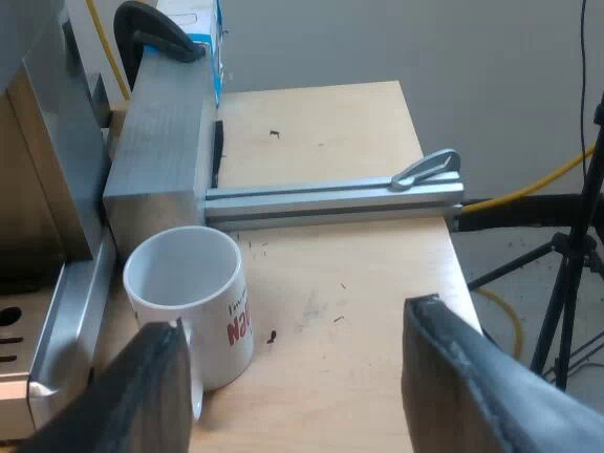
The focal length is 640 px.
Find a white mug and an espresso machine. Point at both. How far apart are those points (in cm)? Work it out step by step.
White mug: at (186, 275), depth ≈ 49.6 cm
Espresso machine: at (24, 245), depth ≈ 50.1 cm
Offset in the image plane ≈ 12.8 cm
Depth offset = 50.1 - 49.6 = 0.5 cm
Straight-line distance = √(offset in the image plane² + depth offset²) = √(12.8² + 0.5²) = 12.8 cm
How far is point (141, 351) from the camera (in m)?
0.107
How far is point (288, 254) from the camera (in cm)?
58.2
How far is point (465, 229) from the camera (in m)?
1.705
